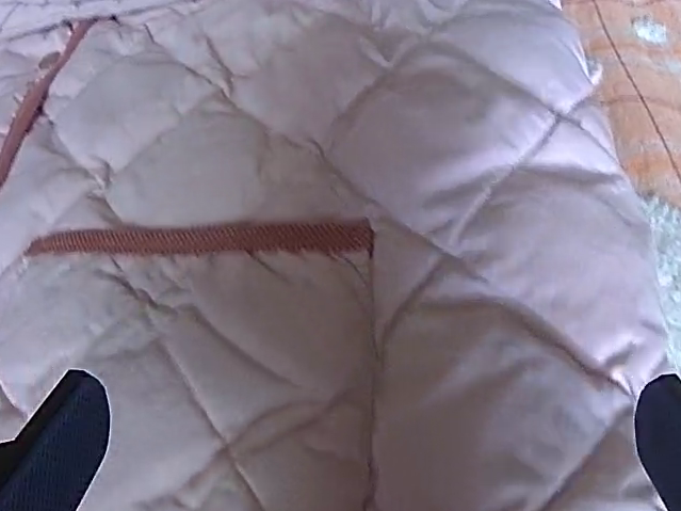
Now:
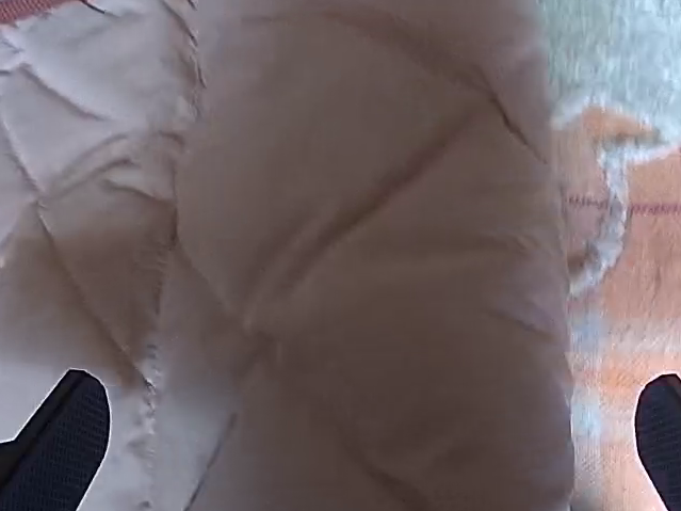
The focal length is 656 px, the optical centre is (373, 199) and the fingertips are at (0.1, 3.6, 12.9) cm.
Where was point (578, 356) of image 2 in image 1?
out of view
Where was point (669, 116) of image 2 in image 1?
out of view
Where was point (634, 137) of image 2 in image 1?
out of view
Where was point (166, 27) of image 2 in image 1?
[344, 300]
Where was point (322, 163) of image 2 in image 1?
[506, 452]
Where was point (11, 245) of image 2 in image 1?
[202, 489]
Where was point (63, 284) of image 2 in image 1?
out of view
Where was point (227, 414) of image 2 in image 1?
out of view
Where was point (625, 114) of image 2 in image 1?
out of view
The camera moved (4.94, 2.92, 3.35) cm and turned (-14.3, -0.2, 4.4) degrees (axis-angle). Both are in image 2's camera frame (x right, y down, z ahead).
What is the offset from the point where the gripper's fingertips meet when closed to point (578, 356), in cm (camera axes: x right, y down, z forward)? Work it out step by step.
Same point in image 1: out of view, so can't triangulate
Depth ~ 14.2 cm
Right of the camera ~ 4.7 cm
Down from the camera ~ 3.6 cm
From the fingertips = (right, down, depth) - fingertips = (4.7, 3.6, 14.2) - (0.1, 3.6, 12.9) = (4.6, 0.0, 1.3) cm
Between the fingers? maybe
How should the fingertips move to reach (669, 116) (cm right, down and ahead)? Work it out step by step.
Same point in image 1: out of view, so can't triangulate
Depth ~ 15.3 cm
Right of the camera ~ 7.5 cm
Down from the camera ~ -2.1 cm
From the fingertips = (right, down, depth) - fingertips = (7.5, -2.1, 15.3) - (0.1, 3.6, 12.9) = (7.4, -5.7, 2.4) cm
Between the fingers? no
